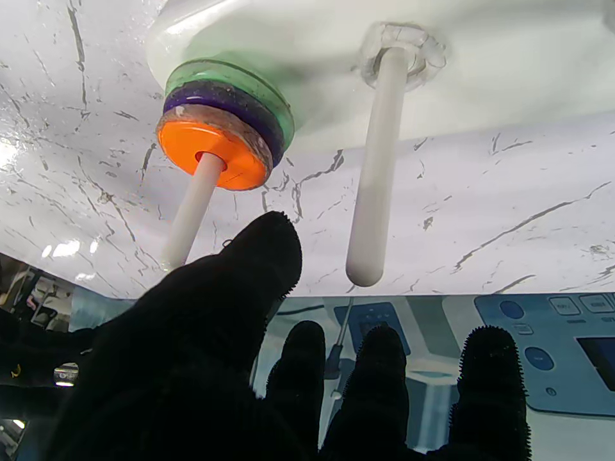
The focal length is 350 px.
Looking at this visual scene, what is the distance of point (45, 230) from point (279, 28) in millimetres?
466

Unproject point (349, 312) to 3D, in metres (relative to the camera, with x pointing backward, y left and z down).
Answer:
(-0.605, -0.071, 0.141)

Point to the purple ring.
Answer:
[230,103]

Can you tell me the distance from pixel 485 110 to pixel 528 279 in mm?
173

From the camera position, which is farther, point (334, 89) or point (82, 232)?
point (82, 232)

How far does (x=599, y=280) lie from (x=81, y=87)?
0.353 metres

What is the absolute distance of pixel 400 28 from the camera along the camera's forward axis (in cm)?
12.1

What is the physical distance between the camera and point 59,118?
0.733 feet

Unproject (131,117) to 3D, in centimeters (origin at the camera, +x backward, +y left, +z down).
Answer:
(-20.8, 10.8, -6.9)

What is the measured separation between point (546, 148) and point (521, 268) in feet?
0.399

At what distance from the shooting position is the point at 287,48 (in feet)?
0.439

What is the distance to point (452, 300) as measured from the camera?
1.712 feet

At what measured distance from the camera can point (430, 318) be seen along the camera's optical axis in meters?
0.522

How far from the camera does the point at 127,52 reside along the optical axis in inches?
6.59

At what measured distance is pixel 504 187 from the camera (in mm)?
194

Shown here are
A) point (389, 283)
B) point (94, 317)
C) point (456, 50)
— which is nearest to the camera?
point (456, 50)

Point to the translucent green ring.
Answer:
[268, 86]

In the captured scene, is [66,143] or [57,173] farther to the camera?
[57,173]

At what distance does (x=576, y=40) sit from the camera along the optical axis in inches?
4.63
